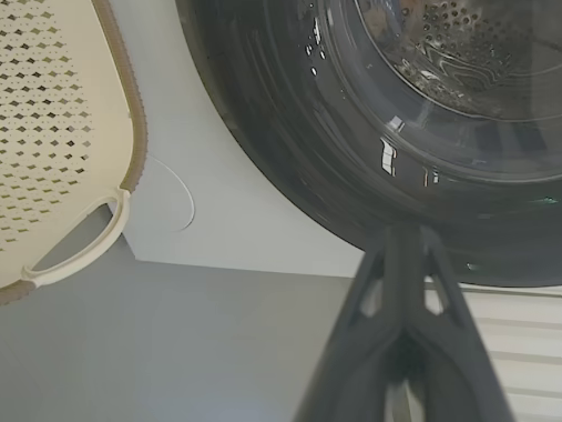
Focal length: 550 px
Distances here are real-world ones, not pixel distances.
Please compute the straight-line distance between pixel [153, 219] and pixel [231, 94].
roughly 8.1 in

From pixel [339, 56], how far is pixel [504, 30]?
roughly 5.2 in

Pixel [455, 159] is how far from pixel [228, 156]?
roughly 8.0 in

Estimate how far from the lens pixel [339, 56] is.
roughly 16.8 in

Is pixel [228, 156] at a shallower depth than pixel [504, 30]?
no

What's the z-distance of pixel [455, 159] from the camera?
roughly 17.9 in

